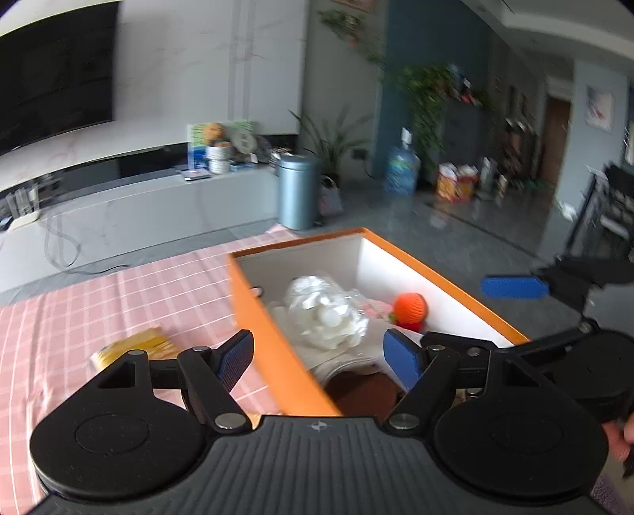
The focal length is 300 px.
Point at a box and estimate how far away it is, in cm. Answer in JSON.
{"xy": [359, 260], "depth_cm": 45.8}
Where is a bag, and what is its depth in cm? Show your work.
Pixel: (331, 204)
Edges: (324, 175), (332, 214)
Apparent size = sqrt((332 - 324)^2 + (214 - 175)^2) = 40 px
Real size ≈ 26.4 cm
Depth = focal length * real size / apparent size = 300 * 26.4 / 40 = 198.0 cm
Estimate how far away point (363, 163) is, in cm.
237.2
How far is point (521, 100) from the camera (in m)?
3.636
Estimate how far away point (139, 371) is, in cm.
7.1
